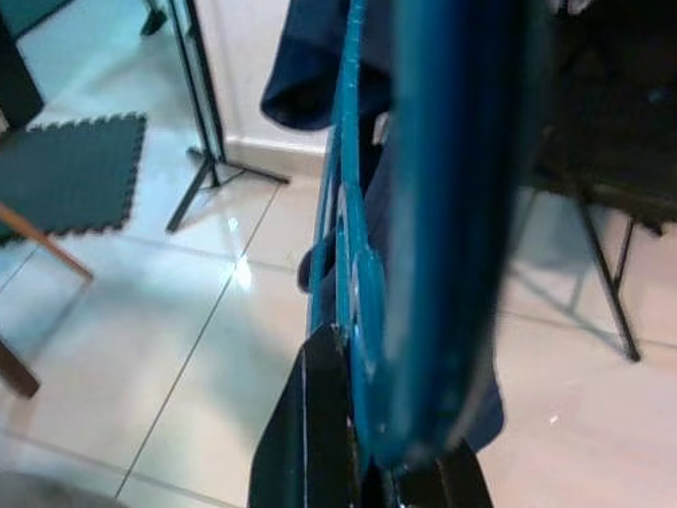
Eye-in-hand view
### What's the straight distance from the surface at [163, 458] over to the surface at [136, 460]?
About 5.1 centimetres

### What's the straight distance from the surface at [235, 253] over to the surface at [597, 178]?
About 80.8 centimetres

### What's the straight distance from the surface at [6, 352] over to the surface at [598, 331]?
About 118.5 centimetres

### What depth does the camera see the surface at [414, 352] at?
About 6.5 centimetres

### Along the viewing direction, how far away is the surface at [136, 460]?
About 98.7 centimetres

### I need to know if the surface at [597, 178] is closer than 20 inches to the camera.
Nope

